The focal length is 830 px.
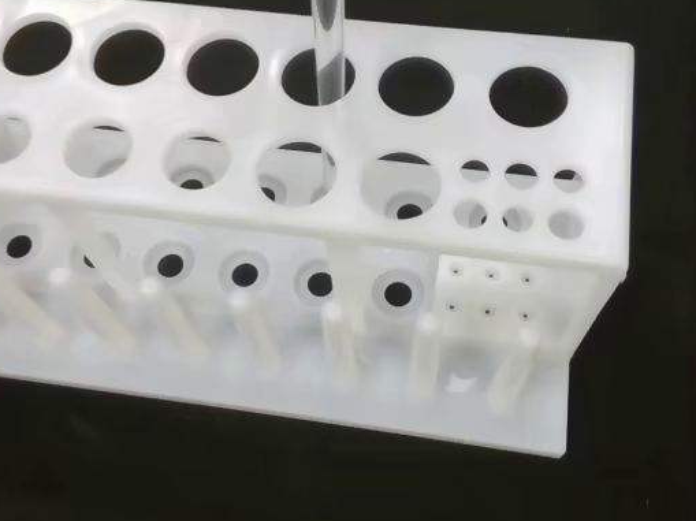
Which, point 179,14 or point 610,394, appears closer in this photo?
point 179,14

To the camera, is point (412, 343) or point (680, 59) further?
point (680, 59)

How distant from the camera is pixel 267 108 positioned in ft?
0.772

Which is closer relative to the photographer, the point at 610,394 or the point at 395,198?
the point at 610,394

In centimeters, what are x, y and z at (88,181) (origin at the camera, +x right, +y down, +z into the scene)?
(-7.1, -2.2, 22.9)

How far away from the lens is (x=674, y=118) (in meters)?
0.330

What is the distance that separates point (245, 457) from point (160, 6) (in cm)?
14.9

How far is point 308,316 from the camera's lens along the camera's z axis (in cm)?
29.8

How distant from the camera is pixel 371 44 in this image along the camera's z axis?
24.2 centimetres

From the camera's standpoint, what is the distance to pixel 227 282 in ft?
1.006

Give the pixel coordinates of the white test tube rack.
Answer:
(263, 226)

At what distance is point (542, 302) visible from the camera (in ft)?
0.922

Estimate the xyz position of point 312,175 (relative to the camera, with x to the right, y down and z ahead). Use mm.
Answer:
(-14, -33, 322)

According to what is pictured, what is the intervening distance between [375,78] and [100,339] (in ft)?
0.435

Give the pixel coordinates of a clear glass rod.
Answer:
(323, 7)

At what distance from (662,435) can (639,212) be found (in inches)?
3.27

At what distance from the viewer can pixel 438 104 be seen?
33.8cm

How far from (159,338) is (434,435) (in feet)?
0.334

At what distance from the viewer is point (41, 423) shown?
11.48 inches
